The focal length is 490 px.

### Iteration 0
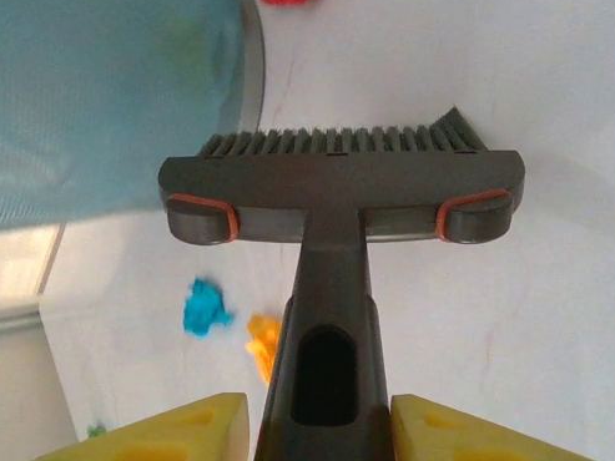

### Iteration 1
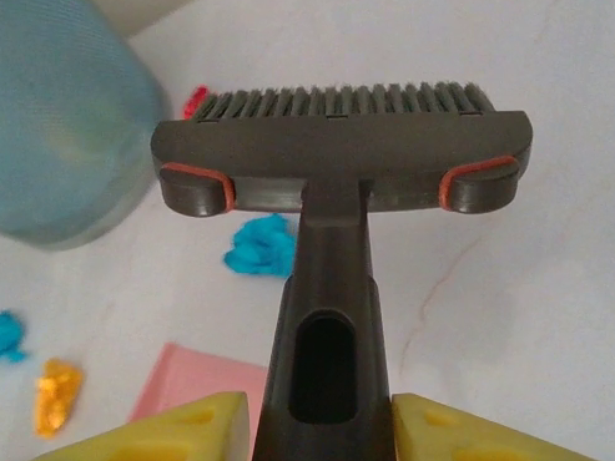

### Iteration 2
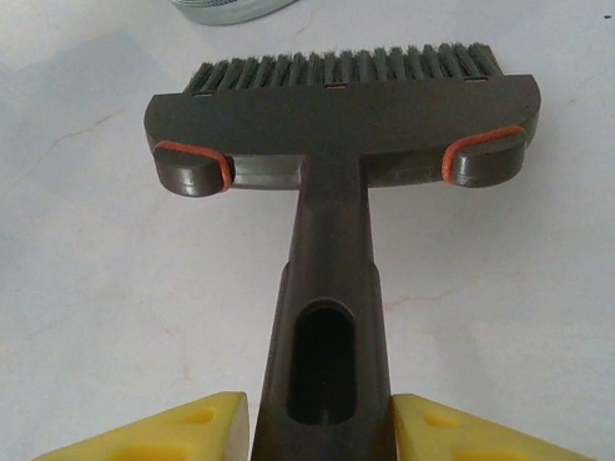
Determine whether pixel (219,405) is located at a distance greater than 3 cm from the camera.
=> Yep.
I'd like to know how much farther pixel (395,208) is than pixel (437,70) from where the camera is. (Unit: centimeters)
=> 3.5
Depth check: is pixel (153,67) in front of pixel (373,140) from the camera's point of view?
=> Nope.
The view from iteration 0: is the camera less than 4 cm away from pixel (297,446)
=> Nope.
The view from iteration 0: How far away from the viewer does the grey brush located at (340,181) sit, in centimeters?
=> 18.0
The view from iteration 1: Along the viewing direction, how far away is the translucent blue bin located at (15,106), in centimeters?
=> 32.0
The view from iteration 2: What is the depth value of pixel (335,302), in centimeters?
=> 10.0
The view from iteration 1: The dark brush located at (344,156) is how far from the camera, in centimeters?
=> 15.7
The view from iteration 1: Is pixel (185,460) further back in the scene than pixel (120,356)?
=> Nope.
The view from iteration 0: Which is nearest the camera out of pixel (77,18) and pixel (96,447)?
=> pixel (96,447)
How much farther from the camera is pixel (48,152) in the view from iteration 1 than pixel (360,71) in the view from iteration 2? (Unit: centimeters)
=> 16.0
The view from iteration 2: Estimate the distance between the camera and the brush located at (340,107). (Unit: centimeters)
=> 17.1
